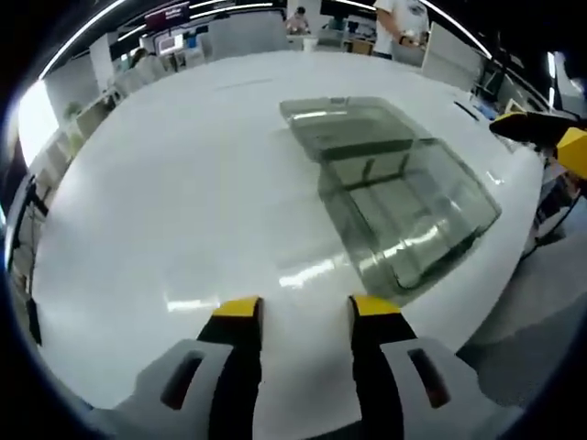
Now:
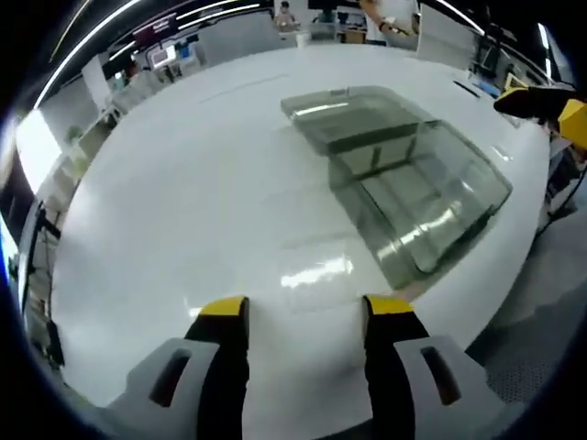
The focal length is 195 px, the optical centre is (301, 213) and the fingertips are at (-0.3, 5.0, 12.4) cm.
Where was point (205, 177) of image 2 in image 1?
[197, 171]
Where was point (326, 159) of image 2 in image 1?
[318, 165]
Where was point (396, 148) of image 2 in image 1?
[389, 161]
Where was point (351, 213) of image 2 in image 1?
[337, 221]
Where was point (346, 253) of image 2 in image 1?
[328, 261]
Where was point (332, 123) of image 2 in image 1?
[328, 130]
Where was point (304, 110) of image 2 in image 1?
[302, 115]
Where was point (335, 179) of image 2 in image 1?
[324, 186]
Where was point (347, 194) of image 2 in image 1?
[334, 203]
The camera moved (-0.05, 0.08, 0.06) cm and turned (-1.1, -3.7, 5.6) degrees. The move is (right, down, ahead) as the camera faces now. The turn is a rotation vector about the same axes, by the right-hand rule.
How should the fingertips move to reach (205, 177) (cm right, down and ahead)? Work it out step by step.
Same point in image 1: (197, 171)
Lens distortion: too large to triangulate
Depth by eye ≈ 20.6 cm
Right of the camera ≈ -11.2 cm
Down from the camera ≈ -4.2 cm
Offset = (right, down, depth) − fingertips = (-11.2, -4.2, 20.6) − (-0.3, 5.0, 12.4) = (-10.9, -9.2, 8.2) cm
Between the fingers? no
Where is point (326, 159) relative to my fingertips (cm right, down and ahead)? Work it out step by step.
Same point in image 1: (318, 165)
Lens distortion: small
With the camera's turn undone = (318, 165) rotated by (1.1, 3.7, -5.6) degrees = (326, 159)
Parallax in x = 326 − 326 = 0 px, too small to triangulate
Depth by eye ≈ 20.3 cm
Right of the camera ≈ 2.7 cm
Down from the camera ≈ -5.8 cm
Offset = (right, down, depth) − fingertips = (2.7, -5.8, 20.3) − (-0.3, 5.0, 12.4) = (3.0, -10.8, 7.9) cm
Between the fingers? no
